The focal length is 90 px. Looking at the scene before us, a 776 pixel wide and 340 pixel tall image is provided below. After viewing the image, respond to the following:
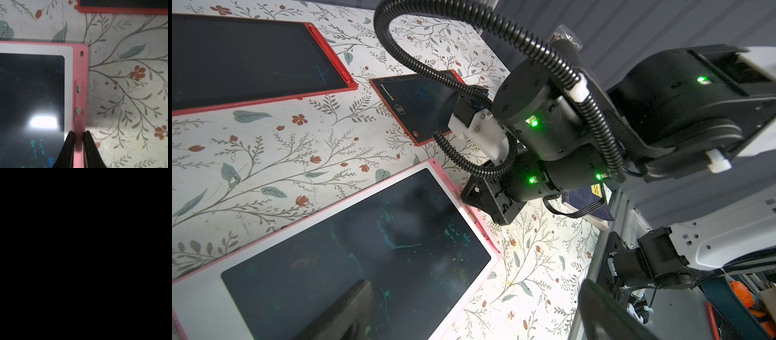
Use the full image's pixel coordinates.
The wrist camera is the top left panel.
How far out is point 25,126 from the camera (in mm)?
105

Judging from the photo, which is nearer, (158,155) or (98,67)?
(98,67)

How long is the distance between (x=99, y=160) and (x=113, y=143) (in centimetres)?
6.4

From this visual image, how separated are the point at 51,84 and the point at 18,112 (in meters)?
0.05

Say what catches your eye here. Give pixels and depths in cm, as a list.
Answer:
- pink stylus [79,123]: 9.9 cm
- pink-framed writing tablet [8,48]: 9.0 cm
- floral table cover [153,87]: 10.7 cm
- holder groove [79,93]: 10.2 cm

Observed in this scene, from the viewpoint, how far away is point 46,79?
97 millimetres

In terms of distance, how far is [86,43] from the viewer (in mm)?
97

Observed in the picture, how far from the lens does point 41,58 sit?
0.09 m

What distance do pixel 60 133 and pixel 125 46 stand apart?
114 mm

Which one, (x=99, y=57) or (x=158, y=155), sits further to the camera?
(x=158, y=155)

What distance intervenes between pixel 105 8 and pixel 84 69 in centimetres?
5.7

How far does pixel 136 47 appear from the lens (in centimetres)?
9.9

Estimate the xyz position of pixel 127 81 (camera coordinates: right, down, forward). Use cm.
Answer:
(4.7, -0.3, 10.5)

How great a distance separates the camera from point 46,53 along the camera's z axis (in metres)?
0.09

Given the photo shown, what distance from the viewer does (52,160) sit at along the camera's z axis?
0.12 meters

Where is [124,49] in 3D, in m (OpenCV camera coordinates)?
(0.042, -0.034, 0.099)

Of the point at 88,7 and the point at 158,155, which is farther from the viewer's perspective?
the point at 158,155

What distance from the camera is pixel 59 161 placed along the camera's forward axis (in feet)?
0.20
